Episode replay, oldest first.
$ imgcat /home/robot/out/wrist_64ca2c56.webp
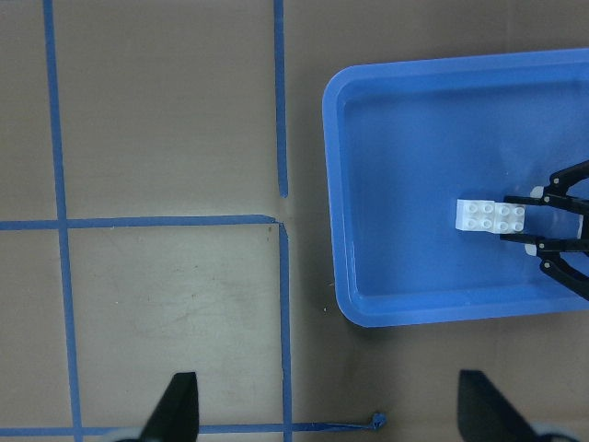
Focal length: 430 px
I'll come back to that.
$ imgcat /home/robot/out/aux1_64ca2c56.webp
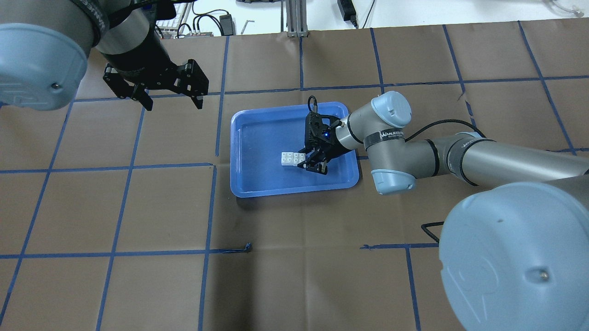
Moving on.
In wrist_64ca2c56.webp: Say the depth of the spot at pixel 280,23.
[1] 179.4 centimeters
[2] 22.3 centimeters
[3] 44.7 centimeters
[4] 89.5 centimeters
3
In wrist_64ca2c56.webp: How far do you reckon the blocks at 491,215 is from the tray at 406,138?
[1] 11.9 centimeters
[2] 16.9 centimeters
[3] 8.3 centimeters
1
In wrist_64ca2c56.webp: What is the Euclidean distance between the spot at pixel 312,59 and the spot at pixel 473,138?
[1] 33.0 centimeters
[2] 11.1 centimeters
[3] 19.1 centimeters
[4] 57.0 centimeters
3
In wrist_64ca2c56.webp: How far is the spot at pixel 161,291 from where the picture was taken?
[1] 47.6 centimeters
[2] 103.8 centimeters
1
